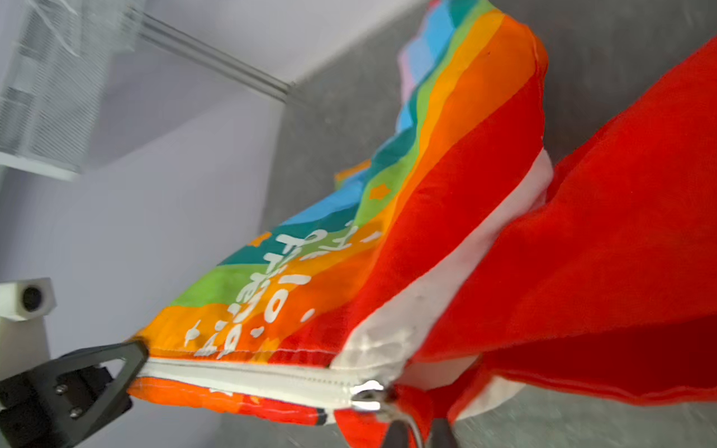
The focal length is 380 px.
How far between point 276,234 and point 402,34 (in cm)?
32.1

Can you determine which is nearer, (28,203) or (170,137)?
(28,203)

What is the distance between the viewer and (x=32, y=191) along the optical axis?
2.244 ft

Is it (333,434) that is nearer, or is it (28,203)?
(333,434)

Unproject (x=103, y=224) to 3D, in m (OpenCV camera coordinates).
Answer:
(-0.430, 0.002, 0.728)

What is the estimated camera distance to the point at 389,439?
0.08 metres

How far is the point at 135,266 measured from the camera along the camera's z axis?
751 mm

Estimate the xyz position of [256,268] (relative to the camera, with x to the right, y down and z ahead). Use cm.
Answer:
(-7.3, 3.1, 29.7)

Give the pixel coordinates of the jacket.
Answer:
(659, 228)

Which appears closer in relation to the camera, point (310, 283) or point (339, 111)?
point (310, 283)

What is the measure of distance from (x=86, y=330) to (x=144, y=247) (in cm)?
15.0

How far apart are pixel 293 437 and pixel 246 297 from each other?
334 mm

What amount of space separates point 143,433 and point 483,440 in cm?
71.6

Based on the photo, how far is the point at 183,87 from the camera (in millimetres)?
795

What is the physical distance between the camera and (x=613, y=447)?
0.665 ft

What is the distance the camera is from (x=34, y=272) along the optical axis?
2.245 ft

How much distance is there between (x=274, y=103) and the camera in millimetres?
886

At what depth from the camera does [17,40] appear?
2.183 ft
